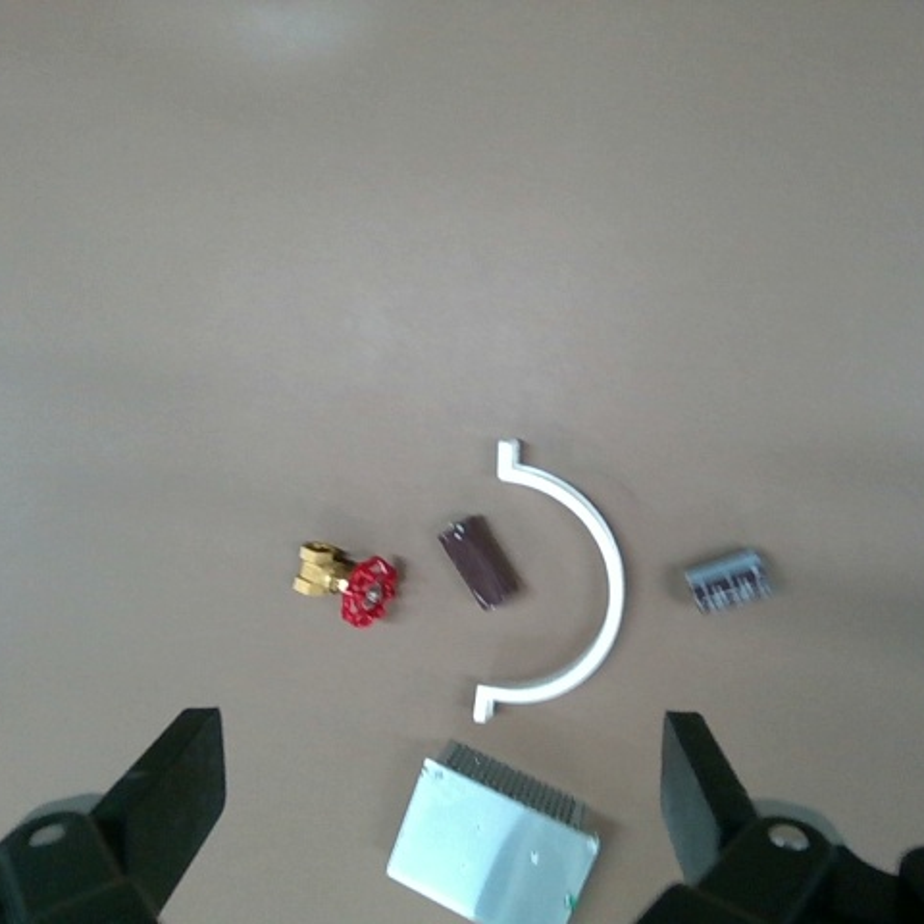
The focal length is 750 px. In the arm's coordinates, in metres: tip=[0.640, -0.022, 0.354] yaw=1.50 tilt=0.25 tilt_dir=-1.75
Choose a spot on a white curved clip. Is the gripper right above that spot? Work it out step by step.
White curved clip: pixel (536, 692)
Where the gripper would land: (599, 533)
Gap right in the picture ≈ -0.044 m
Gap up in the picture ≈ -0.111 m
Picture right, in the arm's axes = (cos(yaw), sin(yaw)) = (cos(1.50), sin(1.50)) = (0.071, 0.997)
Picture up, in the arm's axes = (-sin(yaw), cos(yaw)) = (-0.997, 0.071)
Move = gap right · picture right + gap up · picture up = -0.044 · (0.071, 0.997) + (-0.111) · (-0.997, 0.071) = (0.108, -0.052) m
New position = tip + move = (0.640, -0.022) + (0.108, -0.052) = (0.748, -0.074) m
Length of the move = √(0.108² + (-0.052)²) = 0.120 m
Lined up (within 0.02 m)? 0.120 ≥ 0.02, so no
